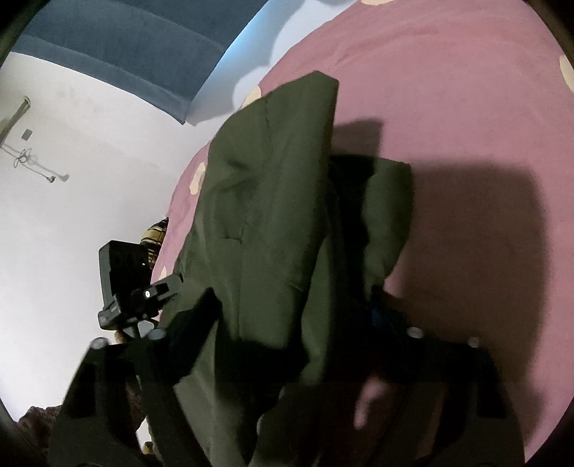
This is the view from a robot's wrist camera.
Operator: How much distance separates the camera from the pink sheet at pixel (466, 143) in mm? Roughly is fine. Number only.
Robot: 65
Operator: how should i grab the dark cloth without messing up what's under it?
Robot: pinch a loose fold of it and lift gently so you don't drag the fabric underneath along.
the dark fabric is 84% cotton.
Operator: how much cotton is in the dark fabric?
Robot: it's 84% cotton.
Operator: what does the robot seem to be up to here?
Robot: it looks like it's handling a piece of dark fabric, maybe to pick it up or fold it.
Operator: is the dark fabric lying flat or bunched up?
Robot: it's bunched up and creased.
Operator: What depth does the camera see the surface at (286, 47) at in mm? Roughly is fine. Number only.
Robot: 449
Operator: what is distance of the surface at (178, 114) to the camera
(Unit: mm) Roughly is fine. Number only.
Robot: 690
